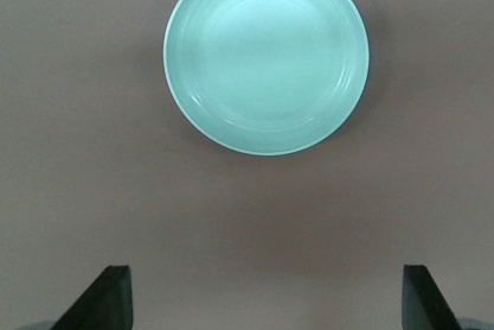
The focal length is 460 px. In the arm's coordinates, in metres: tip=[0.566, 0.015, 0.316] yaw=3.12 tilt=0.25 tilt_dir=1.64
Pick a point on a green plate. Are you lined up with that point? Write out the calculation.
Green plate: at (264, 54)
Where the gripper would land: (278, 57)
Offset right in the image ≈ -0.014 m
Offset up in the image ≈ 0.004 m
Image right, in the arm's axes = (cos(yaw), sin(yaw)) = (cos(3.12), sin(3.12)) = (-1.000, 0.022)
Image up, in the arm's axes = (-sin(yaw), cos(yaw)) = (-0.022, -1.000)
Move = offset right × image right + offset up × image up = -0.014 × (-1.000, 0.022) + 0.004 × (-0.022, -1.000) = (0.014, -0.004) m
New position = tip + move = (0.566, 0.015) + (0.014, -0.004) = (0.580, 0.011) m
Length of the move = √(0.014² + (-0.004)²) = 0.015 m
Lined up (within 0.02 m)? 0.015 < 0.02, so yes
